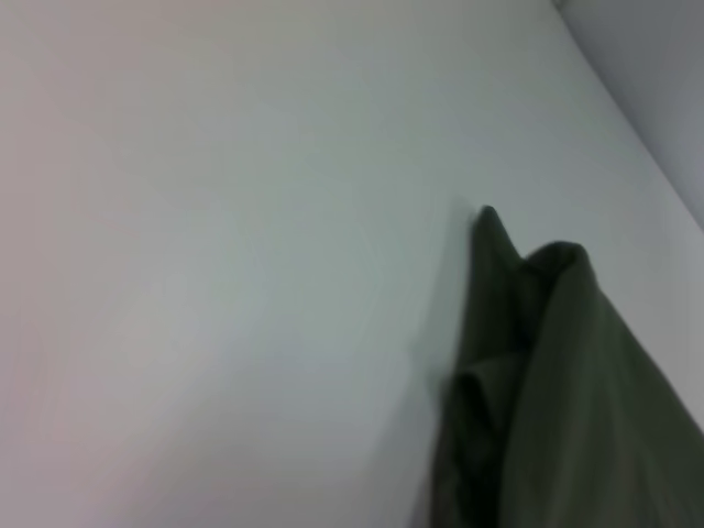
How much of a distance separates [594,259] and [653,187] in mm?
373

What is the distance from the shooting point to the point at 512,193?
0.414m

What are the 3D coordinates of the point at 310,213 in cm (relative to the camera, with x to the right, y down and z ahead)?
(-1.2, -2.0, 23.9)

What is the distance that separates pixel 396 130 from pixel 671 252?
0.493 m

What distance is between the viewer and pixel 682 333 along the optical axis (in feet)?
1.900

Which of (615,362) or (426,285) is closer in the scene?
(426,285)

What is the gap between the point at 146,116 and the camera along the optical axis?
0.198m

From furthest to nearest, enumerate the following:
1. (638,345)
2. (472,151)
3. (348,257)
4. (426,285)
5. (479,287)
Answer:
1. (638,345)
2. (472,151)
3. (479,287)
4. (426,285)
5. (348,257)

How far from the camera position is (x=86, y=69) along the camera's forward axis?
189mm

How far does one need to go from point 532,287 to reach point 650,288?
0.263 m

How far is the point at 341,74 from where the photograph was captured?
311 millimetres

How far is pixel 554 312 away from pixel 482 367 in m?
0.107

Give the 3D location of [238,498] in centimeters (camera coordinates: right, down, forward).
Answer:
(-2.6, 5.5, 16.2)

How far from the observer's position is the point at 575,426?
12.13 inches

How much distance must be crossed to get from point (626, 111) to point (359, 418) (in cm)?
81.7

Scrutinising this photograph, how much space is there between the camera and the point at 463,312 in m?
0.293

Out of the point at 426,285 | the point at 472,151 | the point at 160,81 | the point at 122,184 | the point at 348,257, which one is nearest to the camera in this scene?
the point at 122,184

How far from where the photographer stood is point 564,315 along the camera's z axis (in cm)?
36.8

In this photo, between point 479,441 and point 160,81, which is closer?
point 160,81

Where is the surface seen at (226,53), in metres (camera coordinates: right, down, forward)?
(-0.043, -0.079, 0.246)

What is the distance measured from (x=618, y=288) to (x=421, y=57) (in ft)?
0.749

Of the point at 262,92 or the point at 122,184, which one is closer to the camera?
the point at 122,184

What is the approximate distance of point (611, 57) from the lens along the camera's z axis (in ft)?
2.821
